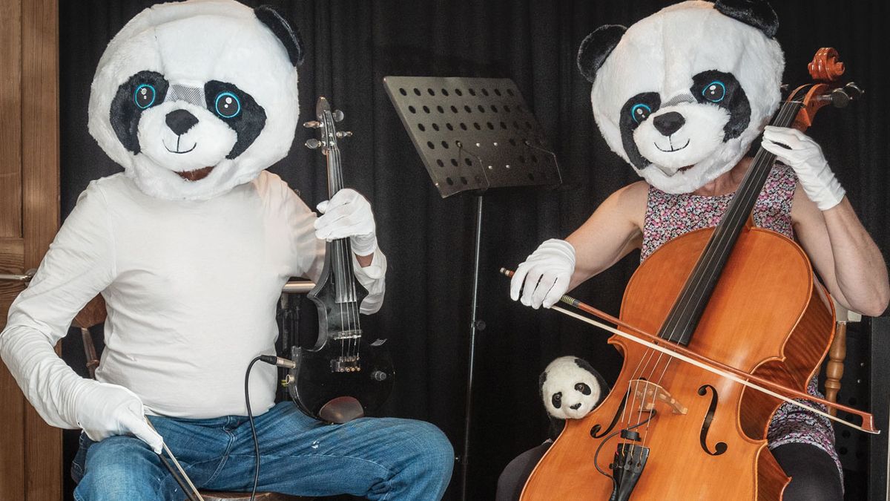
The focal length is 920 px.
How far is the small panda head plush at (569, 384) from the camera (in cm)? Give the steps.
Edge pixels: (539, 388), (608, 388)
True size ≈ 14.3 cm
Size in pixels = 608 - 539 = 69 px
Distance from the camera = focal length × true size / size in pixels = 920 × 14.3 / 69 = 190.7 cm
